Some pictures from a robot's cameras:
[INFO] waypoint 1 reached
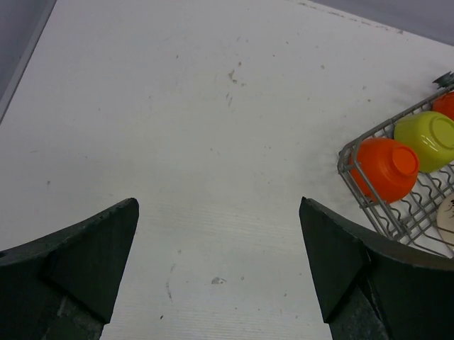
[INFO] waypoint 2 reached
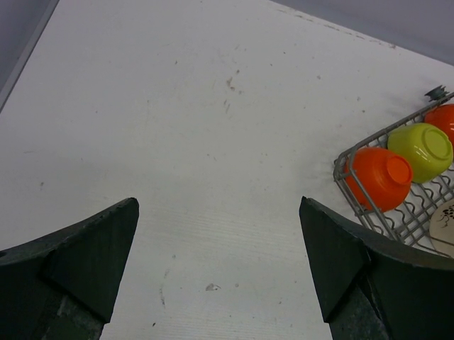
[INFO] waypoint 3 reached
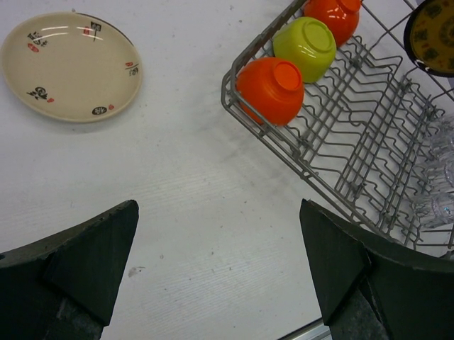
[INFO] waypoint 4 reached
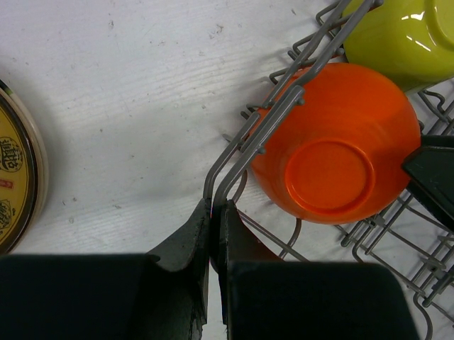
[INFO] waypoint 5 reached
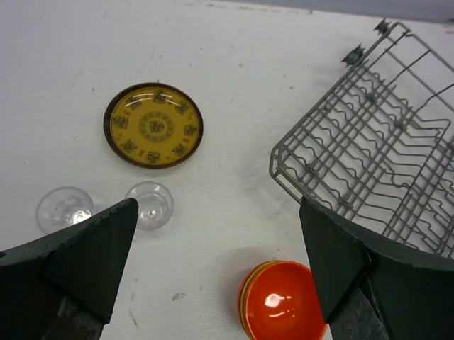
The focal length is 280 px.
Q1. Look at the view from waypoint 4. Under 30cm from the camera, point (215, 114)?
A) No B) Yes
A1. B

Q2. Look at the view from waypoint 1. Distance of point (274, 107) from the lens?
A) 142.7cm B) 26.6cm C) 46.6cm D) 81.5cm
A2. C

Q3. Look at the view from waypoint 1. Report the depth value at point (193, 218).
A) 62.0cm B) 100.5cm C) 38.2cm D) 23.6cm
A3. C

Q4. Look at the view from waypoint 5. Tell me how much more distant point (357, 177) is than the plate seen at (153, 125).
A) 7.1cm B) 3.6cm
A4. A

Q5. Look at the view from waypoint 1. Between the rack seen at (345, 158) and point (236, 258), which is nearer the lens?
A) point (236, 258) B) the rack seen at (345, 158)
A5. A

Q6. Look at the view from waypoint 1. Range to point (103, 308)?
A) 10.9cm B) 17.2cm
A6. A

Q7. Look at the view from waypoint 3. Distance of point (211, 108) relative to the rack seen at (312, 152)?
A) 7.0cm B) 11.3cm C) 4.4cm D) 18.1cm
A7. D

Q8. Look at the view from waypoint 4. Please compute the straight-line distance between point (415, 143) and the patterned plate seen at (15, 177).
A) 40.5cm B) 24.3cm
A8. B

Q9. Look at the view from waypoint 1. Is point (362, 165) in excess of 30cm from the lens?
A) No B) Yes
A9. B

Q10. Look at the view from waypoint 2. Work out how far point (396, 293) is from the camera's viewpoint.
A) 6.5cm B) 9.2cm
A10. A

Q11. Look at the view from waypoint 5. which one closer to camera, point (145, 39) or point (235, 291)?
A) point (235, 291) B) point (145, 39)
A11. A

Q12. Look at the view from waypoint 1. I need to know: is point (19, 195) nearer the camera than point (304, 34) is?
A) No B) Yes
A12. B

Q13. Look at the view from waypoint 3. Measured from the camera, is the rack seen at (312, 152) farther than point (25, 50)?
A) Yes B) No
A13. A

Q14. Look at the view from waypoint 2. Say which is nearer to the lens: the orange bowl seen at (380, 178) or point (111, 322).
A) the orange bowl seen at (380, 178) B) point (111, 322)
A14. B

